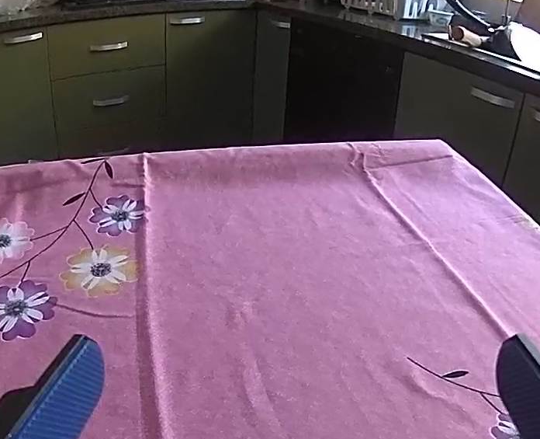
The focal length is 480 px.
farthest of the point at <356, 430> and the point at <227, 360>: the point at <227, 360>
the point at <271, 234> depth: 46.9cm
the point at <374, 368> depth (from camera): 32.3cm
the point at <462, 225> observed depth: 49.8cm
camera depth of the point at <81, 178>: 51.7cm
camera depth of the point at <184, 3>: 174.1cm
